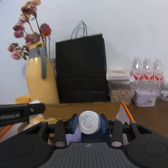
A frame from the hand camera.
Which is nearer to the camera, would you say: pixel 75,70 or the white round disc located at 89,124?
white round disc located at 89,124

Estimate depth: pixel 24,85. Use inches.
29.5

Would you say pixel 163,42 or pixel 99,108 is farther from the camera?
pixel 163,42

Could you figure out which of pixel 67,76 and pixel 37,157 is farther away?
pixel 67,76

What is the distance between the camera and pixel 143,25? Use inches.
15.2

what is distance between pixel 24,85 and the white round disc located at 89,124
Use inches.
32.6

